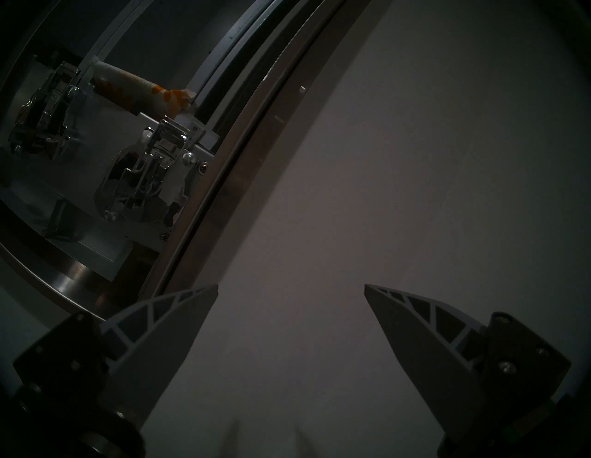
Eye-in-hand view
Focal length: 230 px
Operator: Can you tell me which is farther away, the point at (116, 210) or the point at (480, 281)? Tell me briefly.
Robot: Looks like the point at (480, 281).
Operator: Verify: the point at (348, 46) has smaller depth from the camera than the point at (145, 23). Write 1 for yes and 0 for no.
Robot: 0
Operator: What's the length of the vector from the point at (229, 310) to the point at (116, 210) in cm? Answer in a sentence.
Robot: They're about 16.0 cm apart.
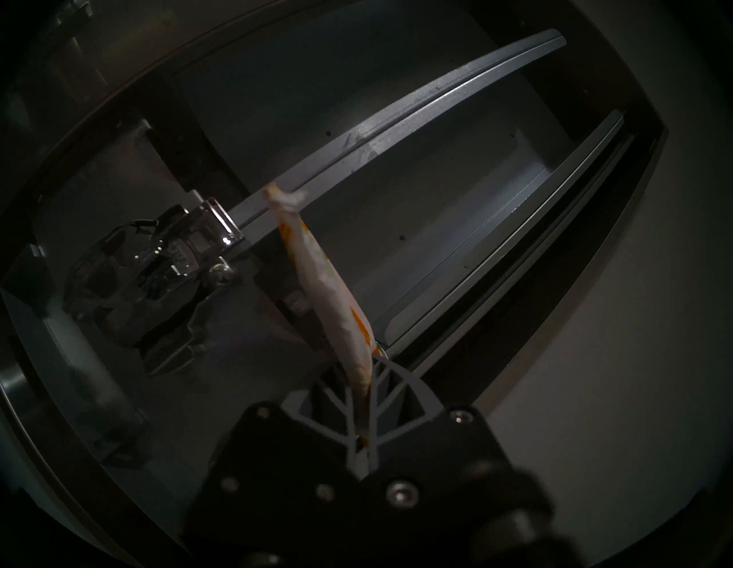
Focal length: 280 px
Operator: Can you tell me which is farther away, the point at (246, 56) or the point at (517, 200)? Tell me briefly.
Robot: Looks like the point at (517, 200).
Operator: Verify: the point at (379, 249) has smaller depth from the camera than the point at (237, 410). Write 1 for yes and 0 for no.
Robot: 0
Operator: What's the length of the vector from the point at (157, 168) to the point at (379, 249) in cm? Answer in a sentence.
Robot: They're about 18.2 cm apart.
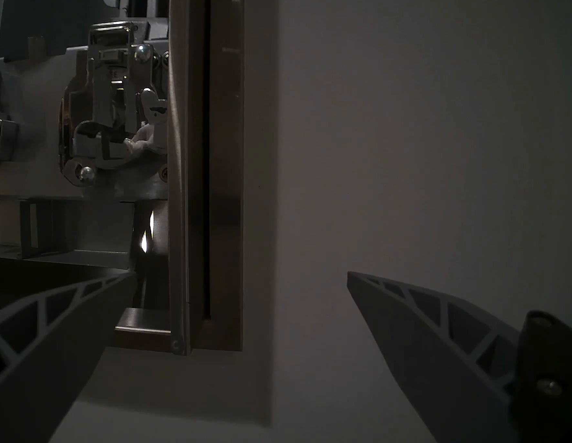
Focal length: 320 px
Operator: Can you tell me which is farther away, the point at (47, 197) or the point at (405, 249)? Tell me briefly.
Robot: Looks like the point at (405, 249).
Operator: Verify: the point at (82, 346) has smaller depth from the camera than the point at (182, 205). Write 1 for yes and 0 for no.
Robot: 1
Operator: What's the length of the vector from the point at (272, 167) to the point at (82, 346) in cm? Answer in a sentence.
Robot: They're about 17.3 cm apart.
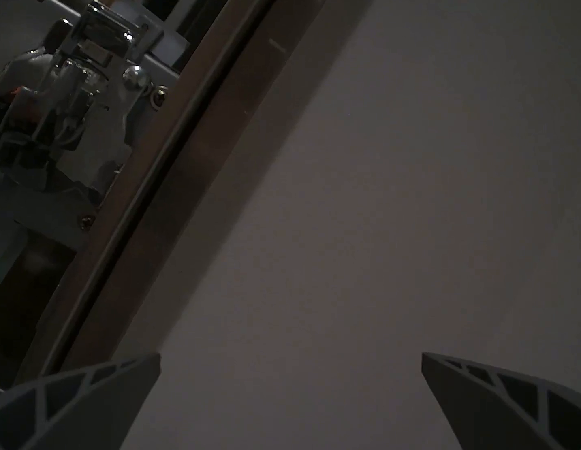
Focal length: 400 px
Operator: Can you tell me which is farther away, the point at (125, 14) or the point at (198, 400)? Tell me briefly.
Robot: Looks like the point at (198, 400).
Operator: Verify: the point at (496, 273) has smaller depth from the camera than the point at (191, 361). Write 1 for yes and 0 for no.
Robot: 0
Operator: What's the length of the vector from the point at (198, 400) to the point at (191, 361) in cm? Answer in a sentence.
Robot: They're about 2.9 cm apart.
